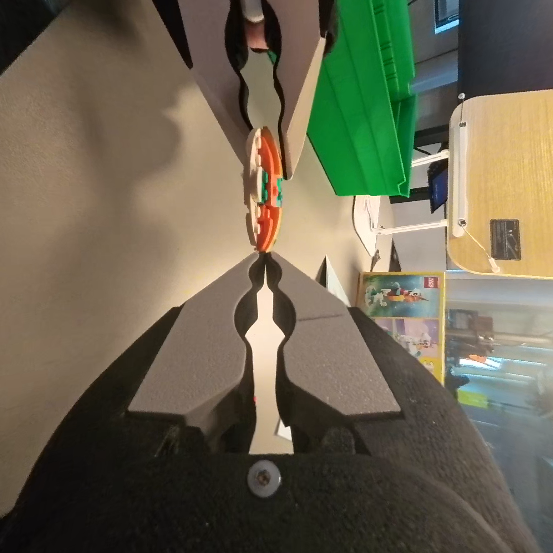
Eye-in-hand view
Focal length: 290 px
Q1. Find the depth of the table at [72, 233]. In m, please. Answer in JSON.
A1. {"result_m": 0.141}

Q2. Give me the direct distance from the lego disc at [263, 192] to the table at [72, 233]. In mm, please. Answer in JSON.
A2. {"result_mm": 98}

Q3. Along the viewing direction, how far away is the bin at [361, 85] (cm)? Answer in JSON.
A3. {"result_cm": 28.8}

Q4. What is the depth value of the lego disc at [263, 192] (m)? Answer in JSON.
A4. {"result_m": 0.137}

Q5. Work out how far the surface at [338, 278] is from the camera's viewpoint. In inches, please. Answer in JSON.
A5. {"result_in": 18.4}

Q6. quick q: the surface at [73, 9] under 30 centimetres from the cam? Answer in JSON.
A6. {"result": true}

